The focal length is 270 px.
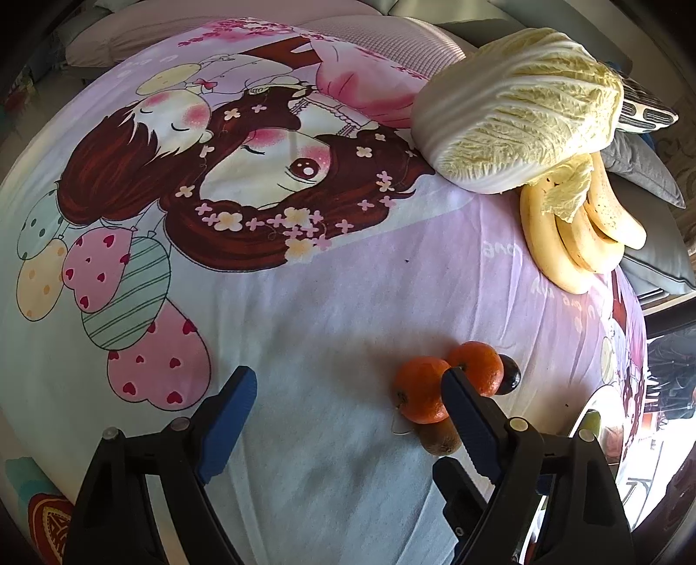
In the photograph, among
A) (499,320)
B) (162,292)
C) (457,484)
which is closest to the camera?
(457,484)

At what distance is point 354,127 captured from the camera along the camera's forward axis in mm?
189

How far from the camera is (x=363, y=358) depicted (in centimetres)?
14.4

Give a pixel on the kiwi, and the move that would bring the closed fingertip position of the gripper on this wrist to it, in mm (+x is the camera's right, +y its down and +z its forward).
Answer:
(439, 437), offset (51, 41, -4)

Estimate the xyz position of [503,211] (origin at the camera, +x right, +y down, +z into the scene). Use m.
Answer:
(0.145, -0.081, 0.207)

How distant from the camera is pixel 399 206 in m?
0.177

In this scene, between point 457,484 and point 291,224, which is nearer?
point 457,484

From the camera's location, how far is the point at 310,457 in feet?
0.401

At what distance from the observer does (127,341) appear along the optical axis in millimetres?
110

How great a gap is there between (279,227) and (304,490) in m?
0.151

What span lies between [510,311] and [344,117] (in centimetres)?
20.7

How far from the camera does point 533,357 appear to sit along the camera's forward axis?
17.7cm

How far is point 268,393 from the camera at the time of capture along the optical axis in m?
0.126

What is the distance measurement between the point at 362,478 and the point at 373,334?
0.275 ft

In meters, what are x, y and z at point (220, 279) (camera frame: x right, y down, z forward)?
(-0.069, -0.011, 0.134)

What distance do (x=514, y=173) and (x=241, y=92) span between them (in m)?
0.225

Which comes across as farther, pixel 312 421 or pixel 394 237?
pixel 394 237

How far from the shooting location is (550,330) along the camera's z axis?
0.190 meters
